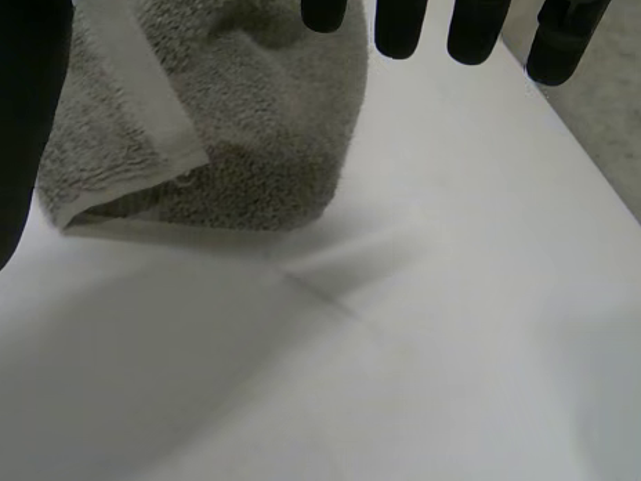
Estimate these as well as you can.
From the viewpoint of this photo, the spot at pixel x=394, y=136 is 34.7 cm away.
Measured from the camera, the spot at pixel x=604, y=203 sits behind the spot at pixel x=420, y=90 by 14.4 cm.
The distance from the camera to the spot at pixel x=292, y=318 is 22.7 cm.
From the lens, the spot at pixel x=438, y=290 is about 29.0 cm away.
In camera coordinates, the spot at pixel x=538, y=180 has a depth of 46.6 cm.
